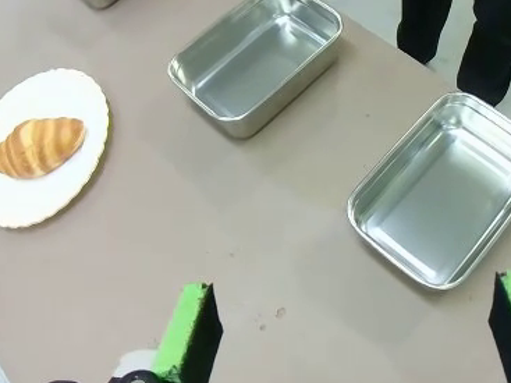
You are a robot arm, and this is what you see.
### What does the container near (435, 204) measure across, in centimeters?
roughly 18.2 cm

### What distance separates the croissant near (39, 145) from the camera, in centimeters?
It's about 52.3 cm away.

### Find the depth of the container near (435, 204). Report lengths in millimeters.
The depth is 503 mm.

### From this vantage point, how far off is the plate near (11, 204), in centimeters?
Depth: 52.5 cm.

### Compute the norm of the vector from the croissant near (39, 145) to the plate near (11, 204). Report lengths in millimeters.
roughly 85 mm

